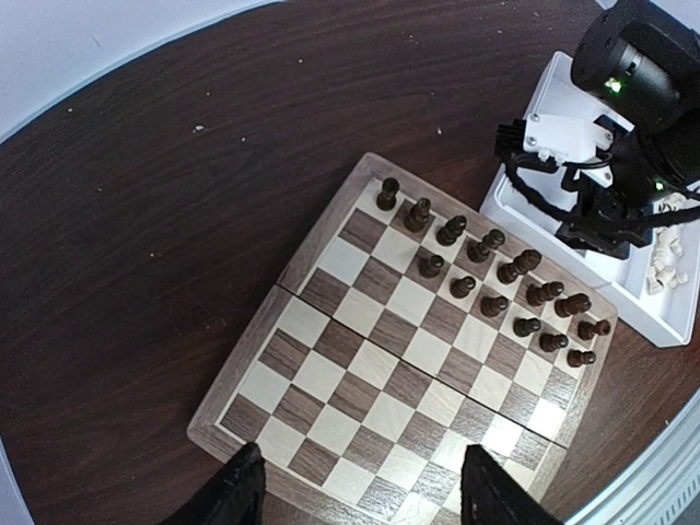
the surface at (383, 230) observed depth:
30.0 centimetres.
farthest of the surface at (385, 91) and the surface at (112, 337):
The surface at (385, 91).
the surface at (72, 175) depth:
32.3 centimetres.
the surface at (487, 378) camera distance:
27.5 centimetres.
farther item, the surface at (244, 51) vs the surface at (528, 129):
The surface at (244, 51).
